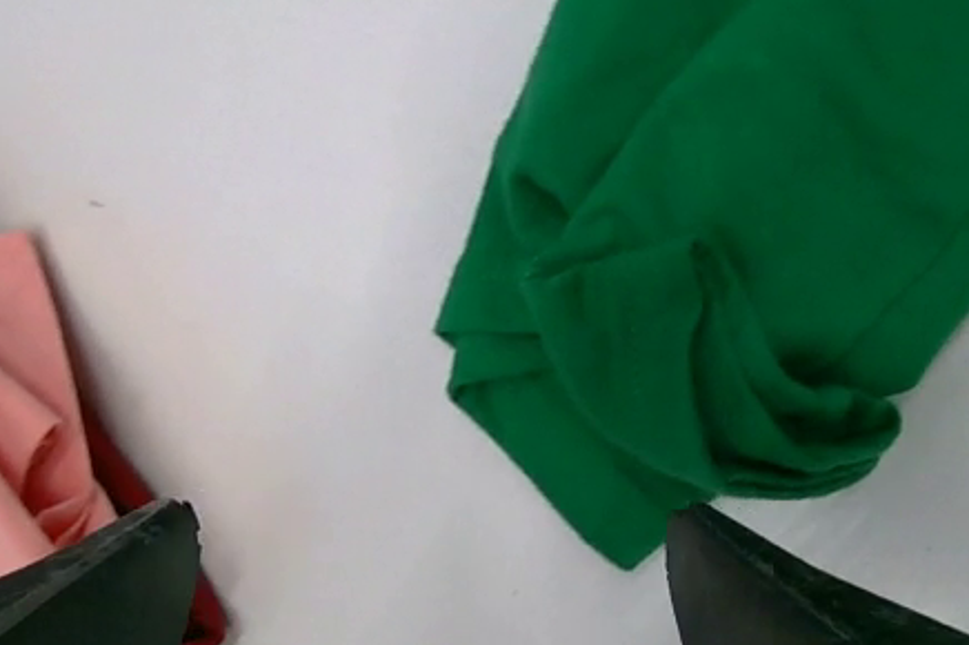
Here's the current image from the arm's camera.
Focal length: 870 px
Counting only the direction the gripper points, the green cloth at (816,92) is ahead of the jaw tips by 6.8 cm.
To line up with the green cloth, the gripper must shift right.
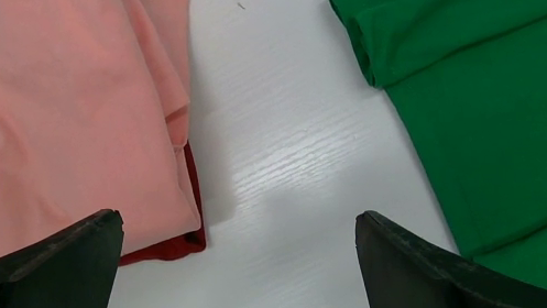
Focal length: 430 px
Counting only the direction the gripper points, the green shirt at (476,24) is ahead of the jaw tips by 14.0 cm.
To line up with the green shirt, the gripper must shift right.
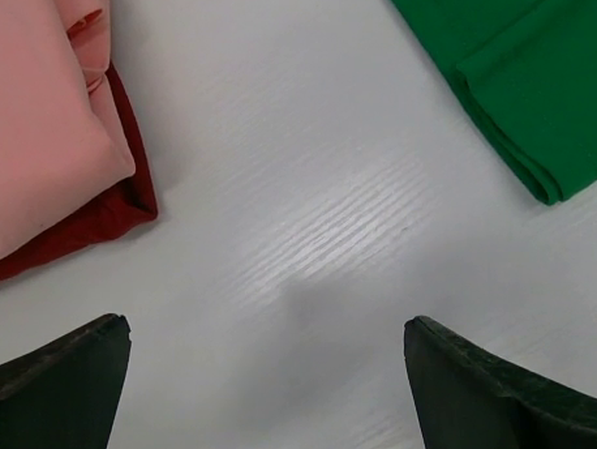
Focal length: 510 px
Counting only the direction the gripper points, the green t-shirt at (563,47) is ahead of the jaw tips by 11.4 cm.
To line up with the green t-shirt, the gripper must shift right.
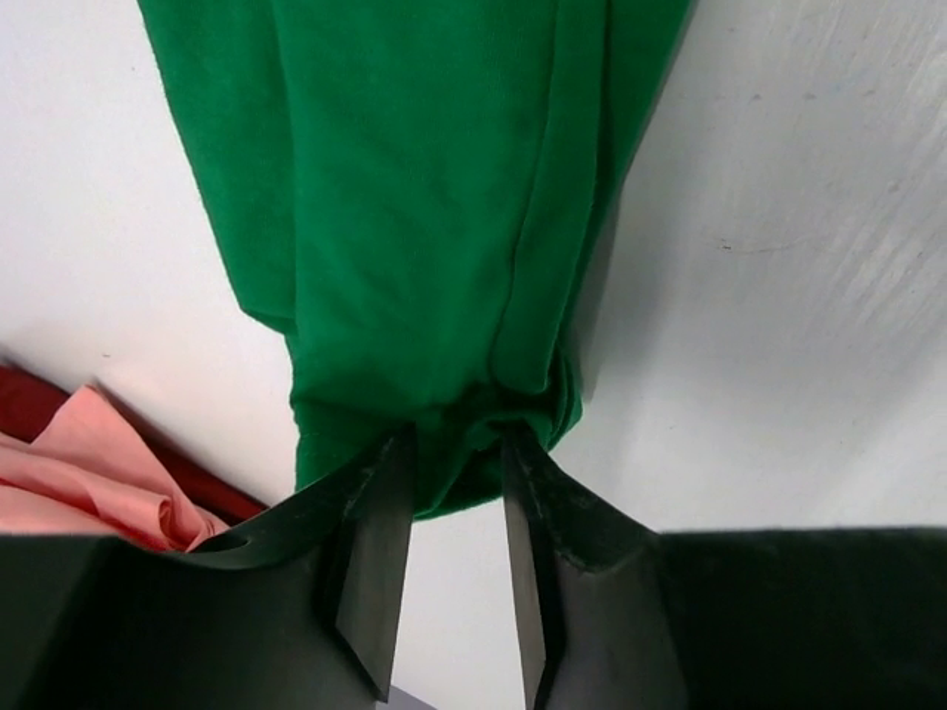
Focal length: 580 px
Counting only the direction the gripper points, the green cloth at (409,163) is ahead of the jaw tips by 2.5 cm.
